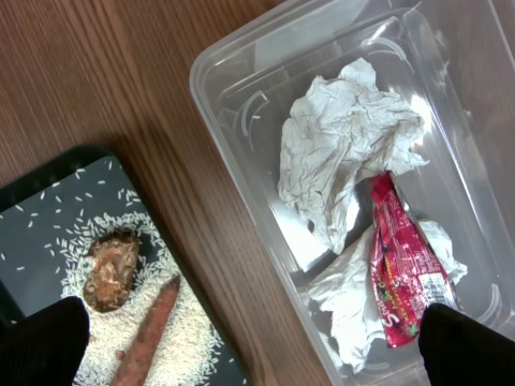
To be level with the brown stick, the gripper must still advance 123 mm.
To be level with the red wrapper, the gripper must still advance 145 mm.
For the TCP to aim directly at the brown stick, the required in-plane correction is 100 mm left and 184 mm down.
The arm's lateral step to align the jaws with the red wrapper is 122 mm right.
